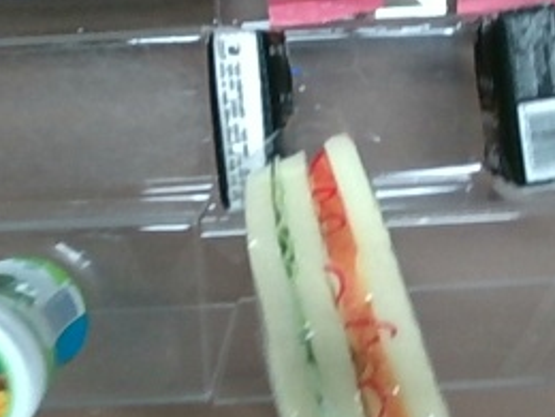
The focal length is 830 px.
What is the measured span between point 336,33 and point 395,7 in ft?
0.122

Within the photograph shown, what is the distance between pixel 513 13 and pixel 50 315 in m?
0.216

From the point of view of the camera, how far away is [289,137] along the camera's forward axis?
1.144 feet

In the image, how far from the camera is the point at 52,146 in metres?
0.482

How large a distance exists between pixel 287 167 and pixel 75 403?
0.452 feet

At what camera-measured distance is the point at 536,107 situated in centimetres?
33.6

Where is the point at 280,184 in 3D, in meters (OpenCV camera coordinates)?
(0.001, -0.009, 0.319)

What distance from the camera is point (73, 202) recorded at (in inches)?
19.13

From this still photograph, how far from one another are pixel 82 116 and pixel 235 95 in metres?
0.172

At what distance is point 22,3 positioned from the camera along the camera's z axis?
465 millimetres

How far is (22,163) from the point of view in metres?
0.484

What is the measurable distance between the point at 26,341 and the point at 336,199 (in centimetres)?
11.9

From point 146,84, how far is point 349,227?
0.718 feet

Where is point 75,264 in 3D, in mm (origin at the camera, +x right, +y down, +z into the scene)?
(-84, 23, 347)

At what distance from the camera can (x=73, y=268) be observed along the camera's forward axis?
0.347 meters

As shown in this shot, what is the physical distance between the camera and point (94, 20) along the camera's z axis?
46.8 centimetres

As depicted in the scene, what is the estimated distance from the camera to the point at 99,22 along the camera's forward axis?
1.536 feet

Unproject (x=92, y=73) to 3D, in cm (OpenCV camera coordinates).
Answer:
(-10.6, -7.7, 47.5)
